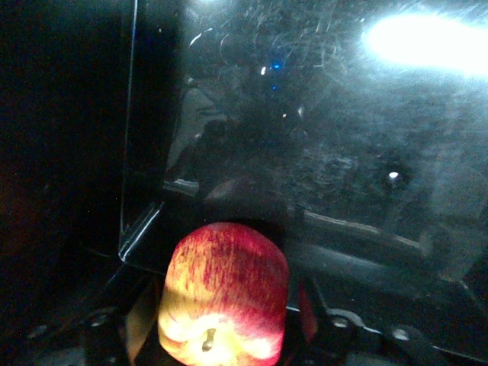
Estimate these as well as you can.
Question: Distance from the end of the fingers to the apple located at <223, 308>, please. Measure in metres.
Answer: I estimate 0.038 meters.

